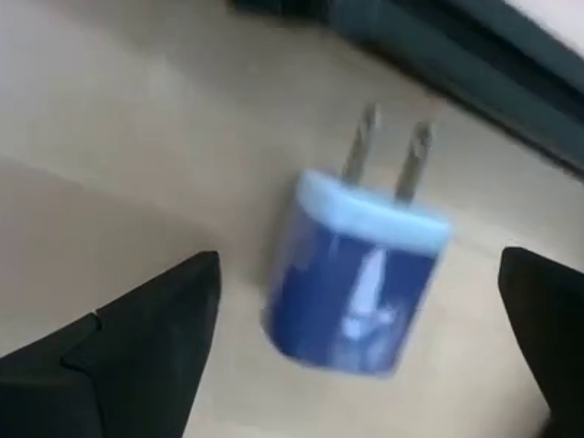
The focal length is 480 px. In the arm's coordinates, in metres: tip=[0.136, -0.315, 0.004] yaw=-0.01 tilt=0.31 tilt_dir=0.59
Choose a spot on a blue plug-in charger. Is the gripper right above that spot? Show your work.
Blue plug-in charger: at (366, 240)
Where the gripper would land: (373, 275)
Error right in the picture ~ -0.008 m
Error up in the picture ~ 0.015 m
Picture right, in the arm's axes = (cos(yaw), sin(yaw)) = (cos(-0.01), sin(-0.01)) = (1.000, -0.010)
Picture up, in the arm's axes = (-sin(yaw), cos(yaw)) = (0.010, 1.000)
Move = error right * picture right + error up * picture up = -0.008 * (1.000, -0.010) + 0.015 * (0.010, 1.000) = (-0.008, 0.015) m
Goal = tip + move = (0.136, -0.315) + (-0.008, 0.015) = (0.128, -0.300) m
Distance to move = sqrt((-0.008)**2 + 0.015**2) = 0.017 m
Lined up (within 0.02 m)? 0.017 < 0.02, so yes
